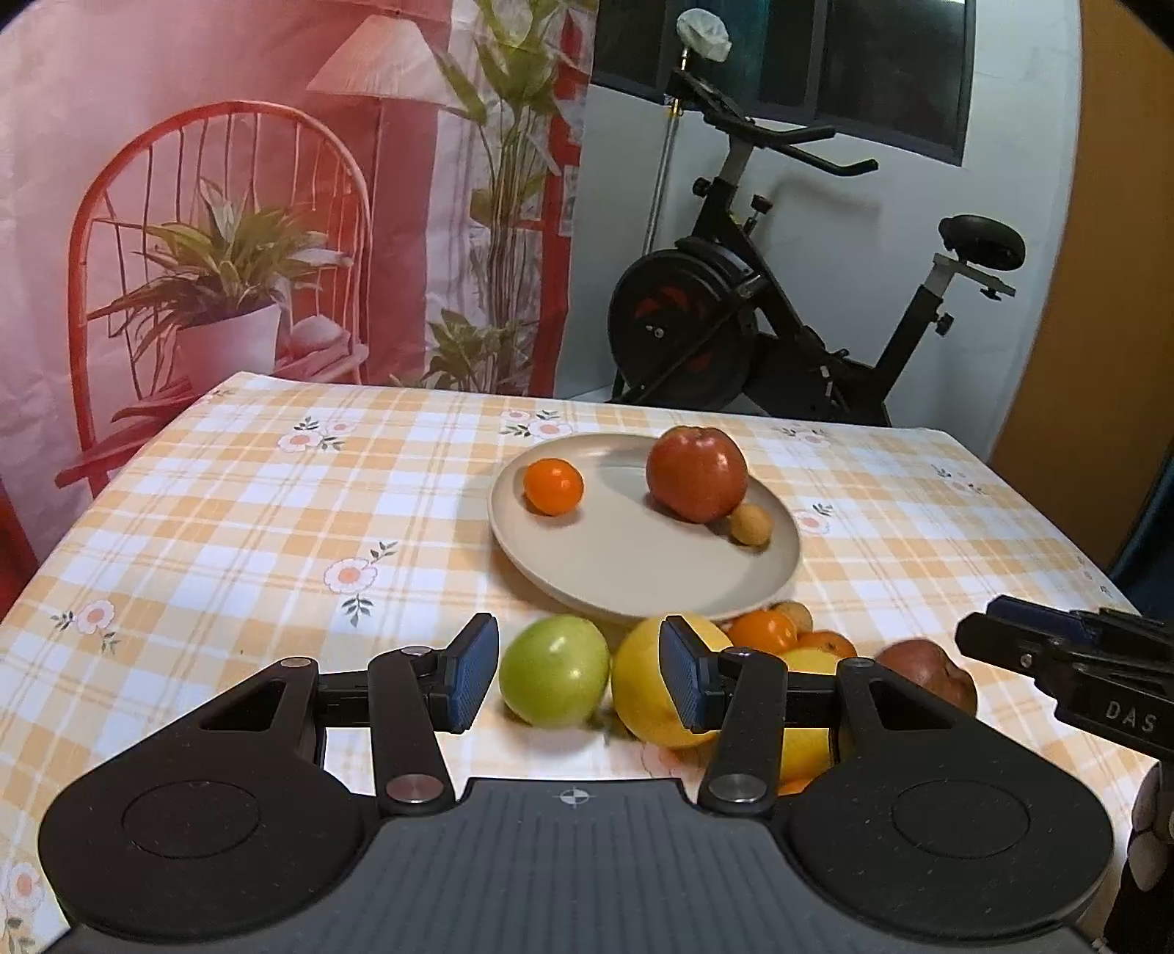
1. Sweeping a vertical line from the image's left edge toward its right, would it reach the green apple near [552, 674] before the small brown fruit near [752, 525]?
yes
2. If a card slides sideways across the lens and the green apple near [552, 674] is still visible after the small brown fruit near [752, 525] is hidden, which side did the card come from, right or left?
right
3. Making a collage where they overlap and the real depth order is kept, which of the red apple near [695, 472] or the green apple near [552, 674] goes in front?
the green apple
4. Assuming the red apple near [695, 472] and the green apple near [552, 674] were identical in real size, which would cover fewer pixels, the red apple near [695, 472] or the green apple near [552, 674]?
the red apple
